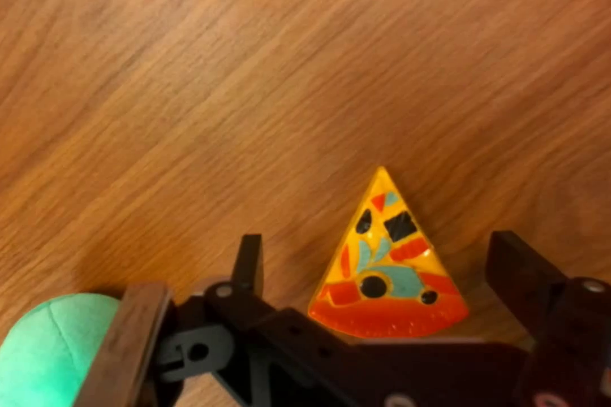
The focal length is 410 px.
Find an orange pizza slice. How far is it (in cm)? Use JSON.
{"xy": [386, 294], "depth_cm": 16.5}
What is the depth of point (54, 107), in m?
0.184
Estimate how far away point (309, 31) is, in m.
0.160
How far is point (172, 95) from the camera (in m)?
0.175
